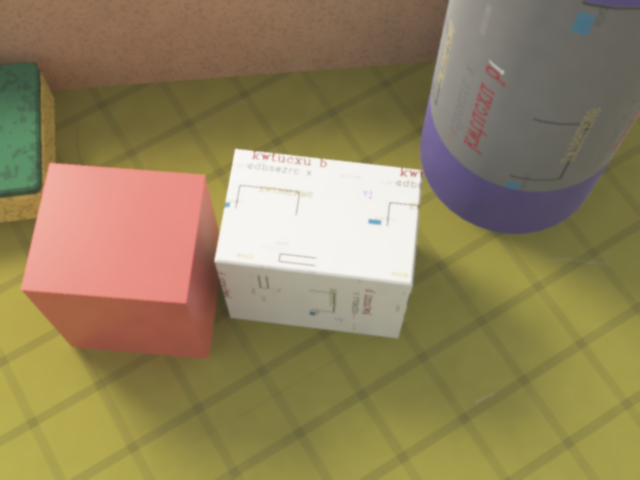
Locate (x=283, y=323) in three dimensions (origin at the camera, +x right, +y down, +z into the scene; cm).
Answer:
(-1.4, 3.3, 36.0)

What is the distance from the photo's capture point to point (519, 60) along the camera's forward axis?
0.27 meters

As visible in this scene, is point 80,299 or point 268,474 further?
point 268,474

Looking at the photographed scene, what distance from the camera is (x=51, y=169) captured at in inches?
12.34

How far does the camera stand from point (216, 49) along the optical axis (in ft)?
1.27

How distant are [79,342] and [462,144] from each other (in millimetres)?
164

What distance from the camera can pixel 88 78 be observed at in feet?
1.30

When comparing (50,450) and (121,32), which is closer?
(50,450)

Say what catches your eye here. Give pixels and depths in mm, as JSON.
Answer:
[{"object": "box", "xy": [319, 242], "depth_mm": 308}]

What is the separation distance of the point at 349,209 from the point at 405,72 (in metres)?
0.12

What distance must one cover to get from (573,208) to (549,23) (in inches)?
5.25

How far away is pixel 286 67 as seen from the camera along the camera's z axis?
40.4 centimetres

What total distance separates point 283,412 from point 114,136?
5.59 inches

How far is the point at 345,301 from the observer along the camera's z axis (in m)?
0.33

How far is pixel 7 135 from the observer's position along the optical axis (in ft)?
1.19

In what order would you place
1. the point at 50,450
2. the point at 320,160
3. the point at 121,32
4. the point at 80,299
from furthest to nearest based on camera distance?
the point at 121,32, the point at 50,450, the point at 320,160, the point at 80,299

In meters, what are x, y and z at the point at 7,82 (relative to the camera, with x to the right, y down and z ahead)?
(-0.128, -0.064, 0.372)

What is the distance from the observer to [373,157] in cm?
39.1
